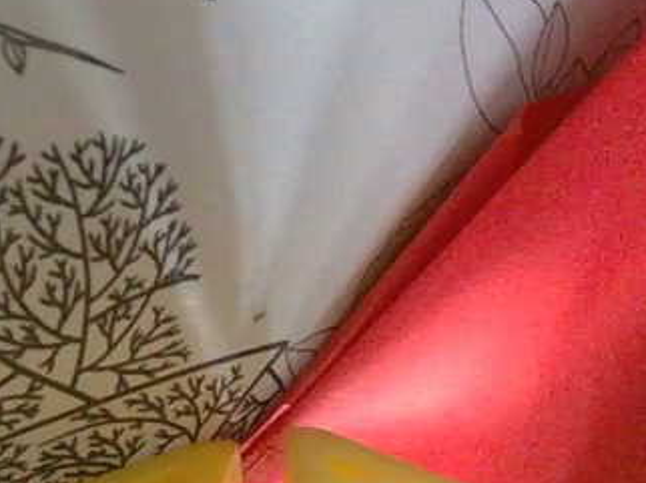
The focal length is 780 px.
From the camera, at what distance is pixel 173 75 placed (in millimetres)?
65

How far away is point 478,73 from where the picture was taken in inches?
3.61

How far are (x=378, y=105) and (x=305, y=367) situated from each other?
0.03m

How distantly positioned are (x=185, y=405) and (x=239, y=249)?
0.062 feet

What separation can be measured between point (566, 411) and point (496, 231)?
0.03 m

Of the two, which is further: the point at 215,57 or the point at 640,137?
the point at 640,137

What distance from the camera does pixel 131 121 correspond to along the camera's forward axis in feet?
0.21

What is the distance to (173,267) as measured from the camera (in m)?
0.07

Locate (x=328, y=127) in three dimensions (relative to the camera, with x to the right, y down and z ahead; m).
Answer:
(0.000, -0.012, 0.080)

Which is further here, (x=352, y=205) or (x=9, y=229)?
(x=352, y=205)

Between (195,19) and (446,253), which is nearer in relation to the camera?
(195,19)

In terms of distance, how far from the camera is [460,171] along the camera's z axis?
3.85 inches

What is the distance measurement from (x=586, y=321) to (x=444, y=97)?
0.133 feet

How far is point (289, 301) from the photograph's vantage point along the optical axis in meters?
0.09

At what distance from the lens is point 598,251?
0.349 ft

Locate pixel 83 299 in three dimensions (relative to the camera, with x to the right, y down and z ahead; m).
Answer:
(-0.022, 0.005, 0.069)

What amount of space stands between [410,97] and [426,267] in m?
0.02

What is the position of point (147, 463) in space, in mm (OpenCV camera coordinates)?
(-19, 24, 83)

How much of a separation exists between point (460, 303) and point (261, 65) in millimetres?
44

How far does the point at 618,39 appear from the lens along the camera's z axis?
0.354 feet

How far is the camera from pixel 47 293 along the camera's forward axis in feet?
0.22
